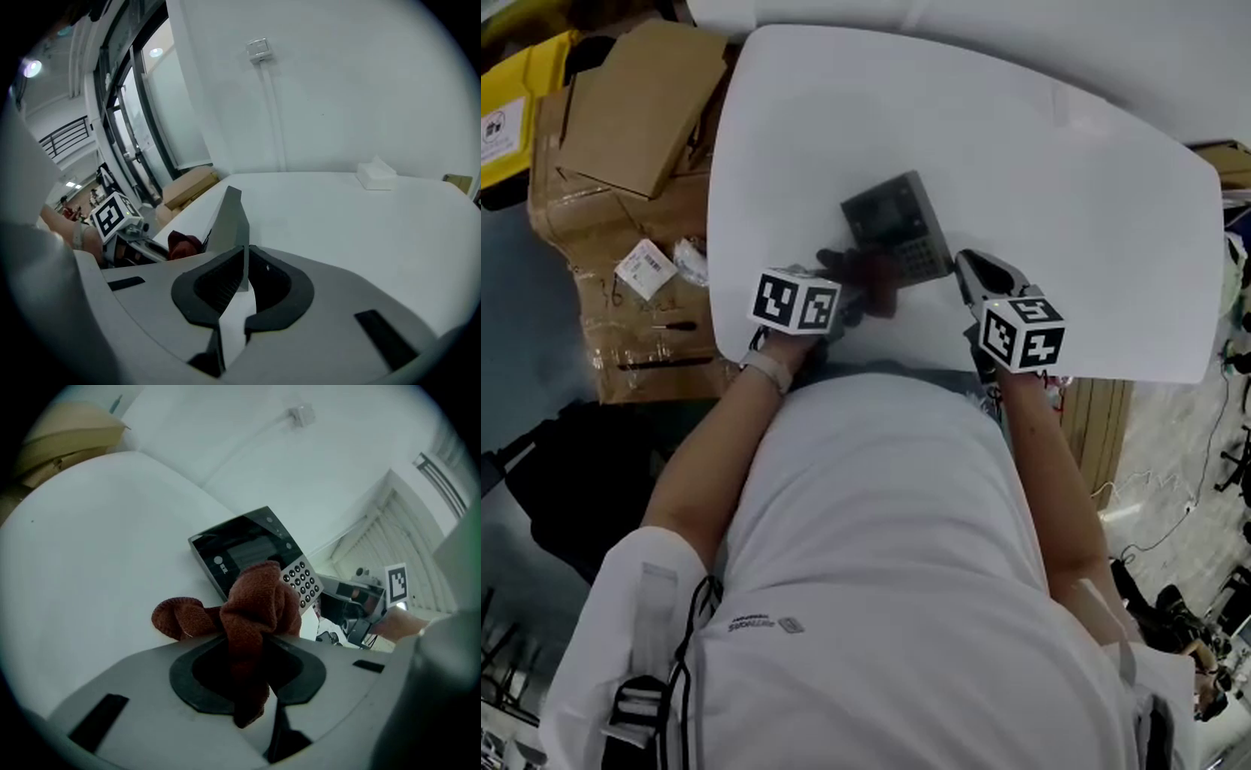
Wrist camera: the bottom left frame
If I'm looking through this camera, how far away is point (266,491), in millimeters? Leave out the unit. 473
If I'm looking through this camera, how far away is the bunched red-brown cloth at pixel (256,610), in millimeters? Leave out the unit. 96
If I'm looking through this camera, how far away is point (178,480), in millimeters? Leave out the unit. 241
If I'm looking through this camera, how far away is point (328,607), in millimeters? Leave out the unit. 186
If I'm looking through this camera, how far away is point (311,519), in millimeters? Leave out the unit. 847
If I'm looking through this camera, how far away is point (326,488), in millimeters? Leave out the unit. 548
